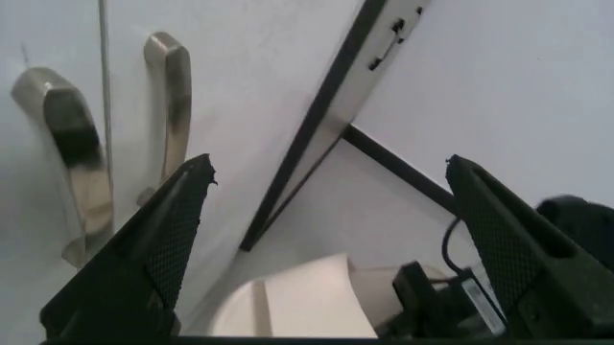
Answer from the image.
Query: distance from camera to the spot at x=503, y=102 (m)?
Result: Looks like 0.913 m.
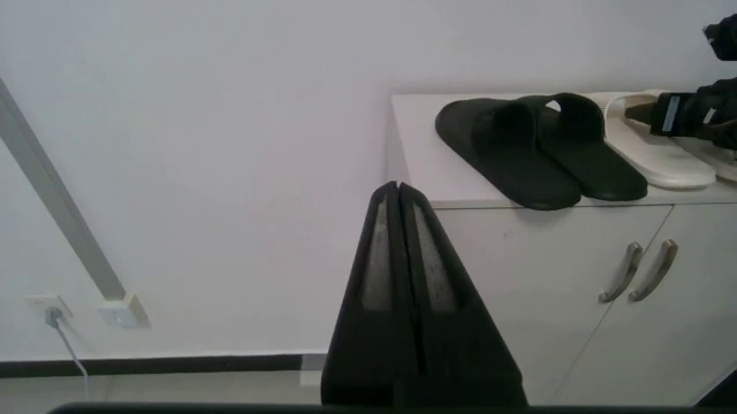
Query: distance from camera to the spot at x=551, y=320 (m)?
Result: Looks like 0.427 m.
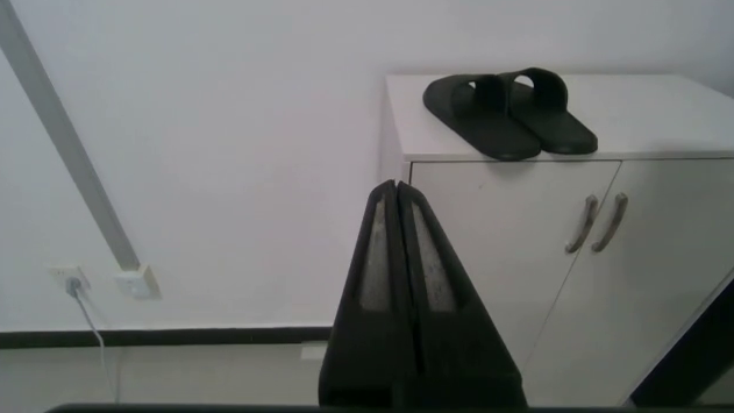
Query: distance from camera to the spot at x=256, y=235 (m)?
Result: Looks like 0.751 m.
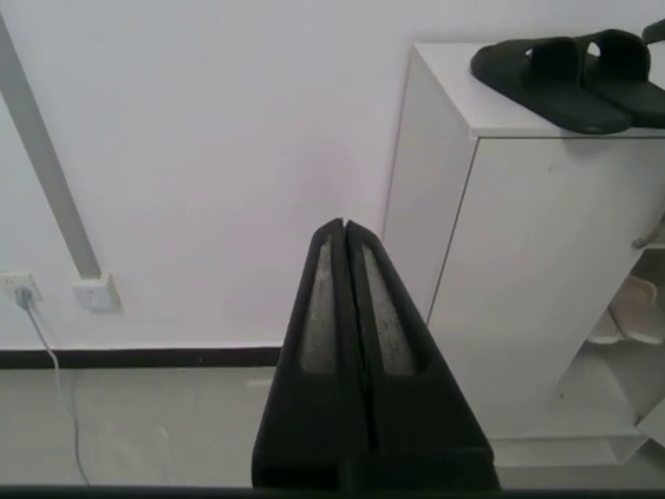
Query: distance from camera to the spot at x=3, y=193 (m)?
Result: Looks like 0.659 m.
